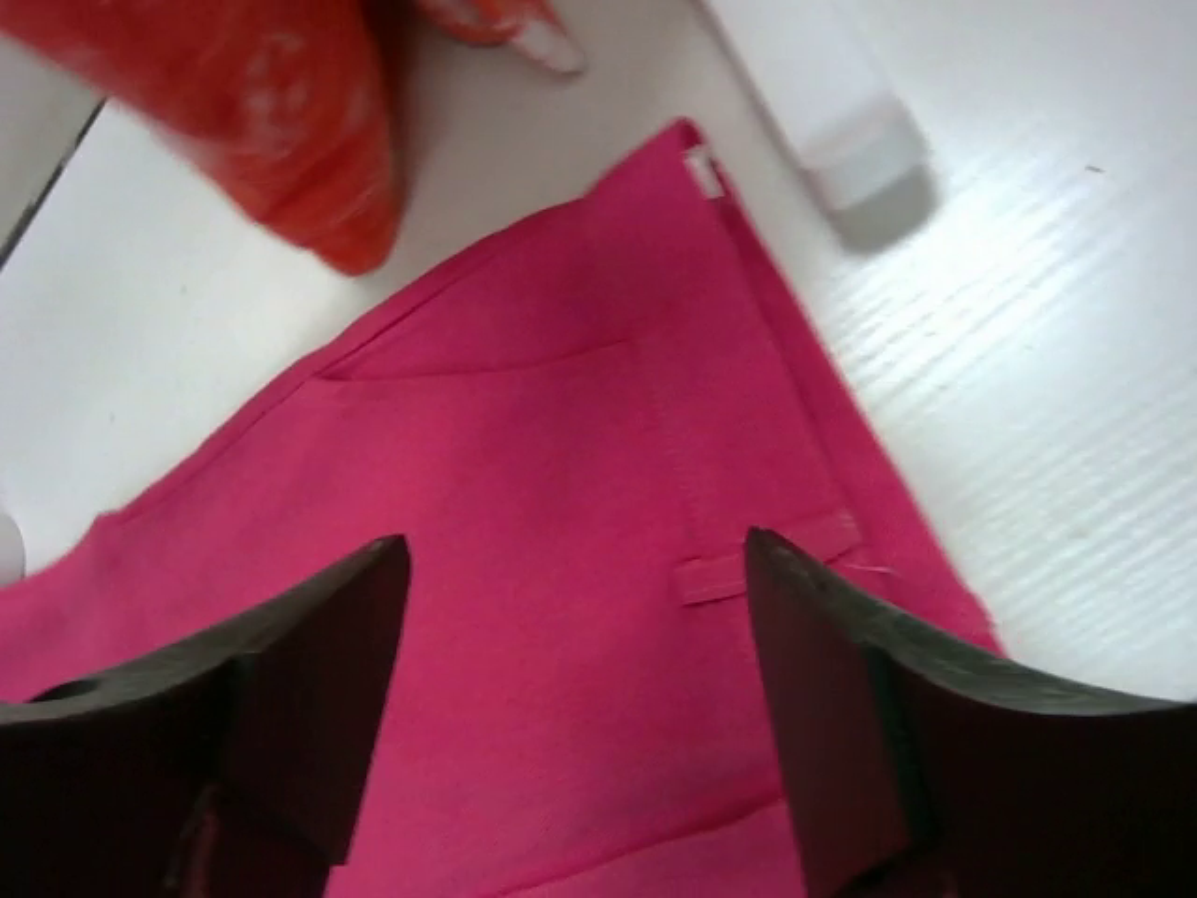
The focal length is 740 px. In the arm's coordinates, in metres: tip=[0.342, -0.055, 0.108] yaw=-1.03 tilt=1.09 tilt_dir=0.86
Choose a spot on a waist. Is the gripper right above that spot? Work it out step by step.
Waist: pixel (563, 468)
Spot straight below the gripper: (722, 547)
Gap right in the image: about -0.051 m
Gap up in the image: about 0.026 m
Image right, in the arm's axes = (cos(yaw), sin(yaw)) = (cos(-1.03), sin(-1.03)) = (0.515, -0.857)
Image up, in the arm's axes = (-sin(yaw), cos(yaw)) = (0.857, 0.515)
Move = gap right * image right + gap up * image up = -0.051 * (0.515, -0.857) + 0.026 * (0.857, 0.515) = (-0.004, 0.057) m
New position = tip + move = (0.342, -0.055) + (-0.004, 0.057) = (0.338, 0.002) m
Distance to move = sqrt((-0.004)^2 + 0.057^2) = 0.057 m
Lined up (within 0.02 m)? 0.057 >= 0.02, so no
